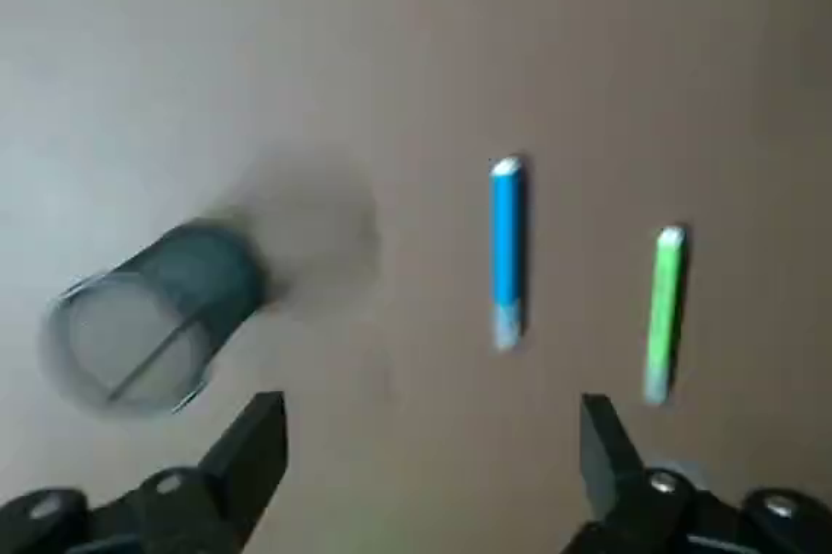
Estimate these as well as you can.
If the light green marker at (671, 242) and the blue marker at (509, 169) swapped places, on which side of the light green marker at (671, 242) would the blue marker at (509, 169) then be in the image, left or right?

right

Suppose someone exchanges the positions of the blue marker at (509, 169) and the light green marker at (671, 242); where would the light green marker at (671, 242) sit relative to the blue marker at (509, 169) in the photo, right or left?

left

